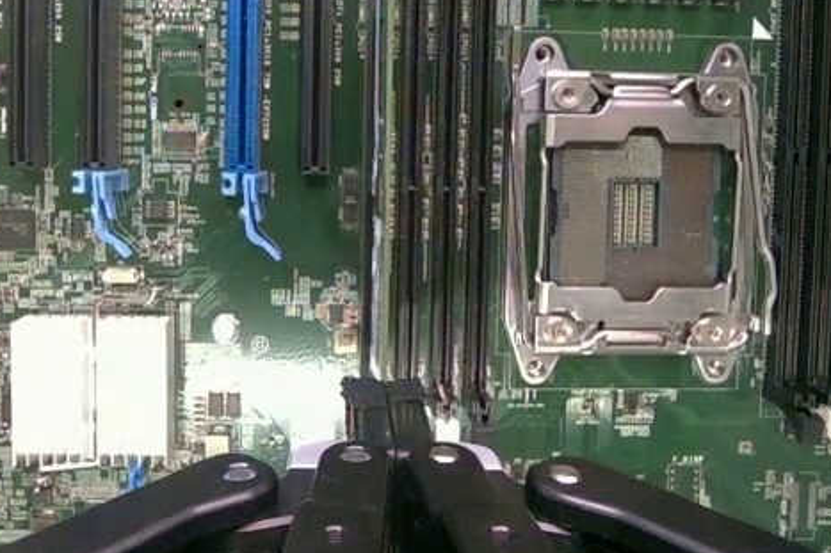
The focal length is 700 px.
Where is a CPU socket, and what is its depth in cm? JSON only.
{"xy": [636, 237], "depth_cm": 20.9}
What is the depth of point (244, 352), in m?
0.209
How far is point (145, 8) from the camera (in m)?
0.204
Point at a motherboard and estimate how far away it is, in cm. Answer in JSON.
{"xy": [477, 73], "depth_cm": 20.6}
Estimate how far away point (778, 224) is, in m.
0.211
